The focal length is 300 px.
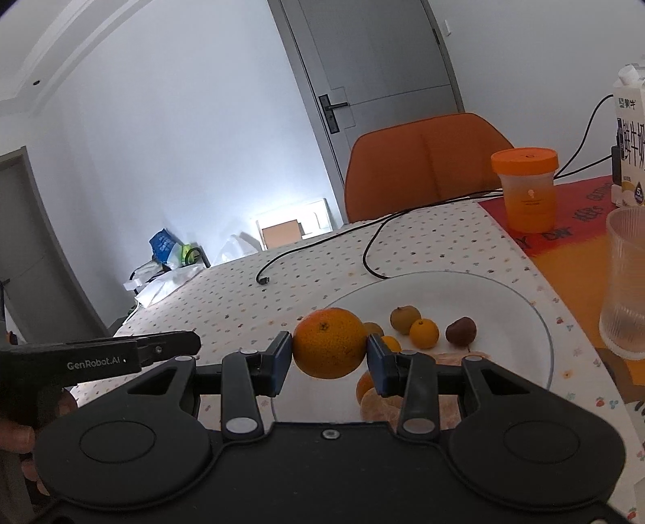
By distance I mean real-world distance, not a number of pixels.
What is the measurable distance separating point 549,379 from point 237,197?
193.1 centimetres

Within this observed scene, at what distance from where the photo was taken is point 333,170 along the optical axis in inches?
68.02

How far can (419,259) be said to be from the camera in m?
0.394

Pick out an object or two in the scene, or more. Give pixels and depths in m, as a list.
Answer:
- wide white ceramic plate (525, 306): 0.193 m

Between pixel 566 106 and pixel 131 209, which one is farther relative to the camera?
pixel 131 209

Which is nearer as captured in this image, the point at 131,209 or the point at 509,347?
the point at 509,347

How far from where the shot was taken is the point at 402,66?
55.90 inches

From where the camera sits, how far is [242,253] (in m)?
1.766

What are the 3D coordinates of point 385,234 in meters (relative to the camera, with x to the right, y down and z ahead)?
(0.107, -0.046, 0.506)

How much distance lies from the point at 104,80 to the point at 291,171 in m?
1.702

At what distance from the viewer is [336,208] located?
6.021 feet

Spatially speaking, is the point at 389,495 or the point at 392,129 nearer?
the point at 389,495

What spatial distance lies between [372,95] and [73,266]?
9.880 ft

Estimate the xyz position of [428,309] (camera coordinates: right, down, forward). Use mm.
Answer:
(99, 45, 269)

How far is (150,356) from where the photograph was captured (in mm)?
148

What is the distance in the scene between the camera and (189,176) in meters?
1.830

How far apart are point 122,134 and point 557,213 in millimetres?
2428

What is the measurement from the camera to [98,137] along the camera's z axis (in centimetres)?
172.0
